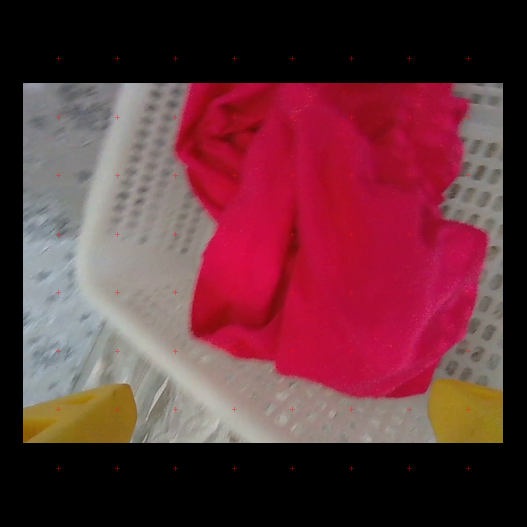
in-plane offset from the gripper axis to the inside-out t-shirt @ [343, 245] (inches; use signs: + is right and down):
(+1.1, -1.0)
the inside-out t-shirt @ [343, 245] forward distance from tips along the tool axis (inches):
2.5
